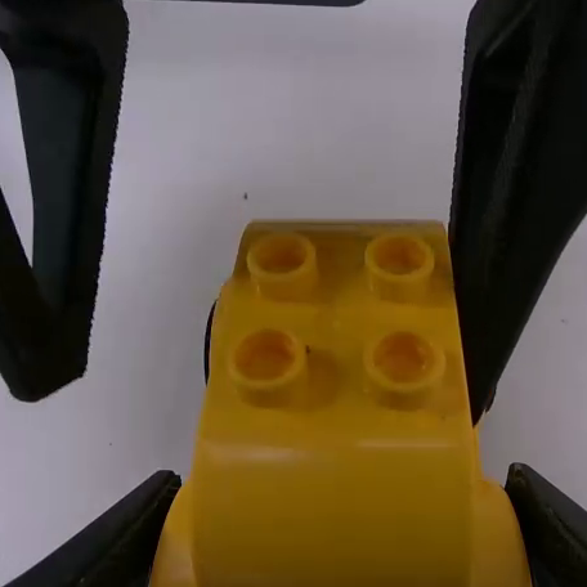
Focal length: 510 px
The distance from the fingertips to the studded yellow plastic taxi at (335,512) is 1.5 inches.
